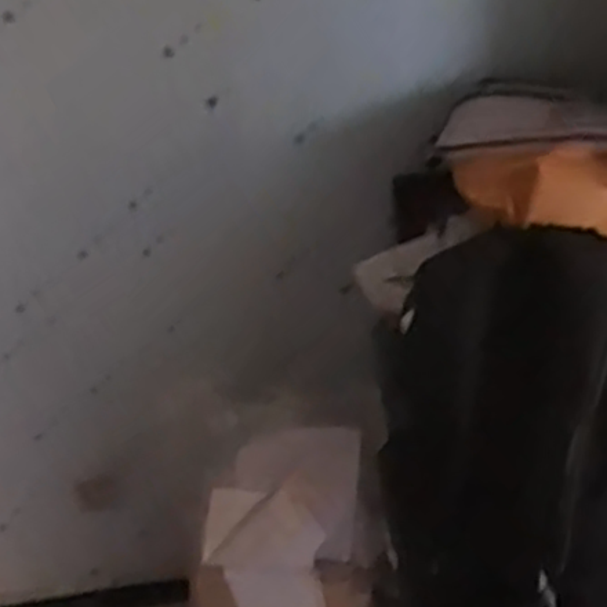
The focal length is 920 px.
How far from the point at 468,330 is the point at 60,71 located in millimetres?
684

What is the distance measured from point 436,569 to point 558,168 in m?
0.541

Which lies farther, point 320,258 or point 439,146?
point 320,258

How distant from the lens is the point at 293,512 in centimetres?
141.2

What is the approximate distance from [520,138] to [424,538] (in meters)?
0.534

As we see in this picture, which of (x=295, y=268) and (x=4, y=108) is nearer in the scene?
(x=4, y=108)

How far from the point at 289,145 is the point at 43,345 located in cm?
54.3

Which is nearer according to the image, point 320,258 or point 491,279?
point 491,279

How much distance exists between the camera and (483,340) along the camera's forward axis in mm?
1078

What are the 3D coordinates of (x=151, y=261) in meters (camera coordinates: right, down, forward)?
(-0.245, -0.067, 1.483)

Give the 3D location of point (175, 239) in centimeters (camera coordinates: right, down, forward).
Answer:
(-20.3, -10.1, 147.0)

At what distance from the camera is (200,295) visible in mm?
1509

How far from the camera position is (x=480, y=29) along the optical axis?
1346 mm

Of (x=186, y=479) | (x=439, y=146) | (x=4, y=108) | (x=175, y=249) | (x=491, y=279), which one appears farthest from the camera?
(x=186, y=479)

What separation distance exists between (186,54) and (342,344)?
0.569 metres

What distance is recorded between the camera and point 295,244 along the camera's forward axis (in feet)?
4.879

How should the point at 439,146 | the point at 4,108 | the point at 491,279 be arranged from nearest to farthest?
the point at 491,279, the point at 439,146, the point at 4,108

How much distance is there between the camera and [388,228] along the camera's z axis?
149.0cm

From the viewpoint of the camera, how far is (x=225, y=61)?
1302 mm

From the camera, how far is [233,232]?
1.463 meters

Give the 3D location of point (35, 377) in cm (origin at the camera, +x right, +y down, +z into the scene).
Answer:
(-46.4, 12.8, 158.3)

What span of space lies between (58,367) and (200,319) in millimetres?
268

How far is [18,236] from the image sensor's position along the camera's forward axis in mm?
1460
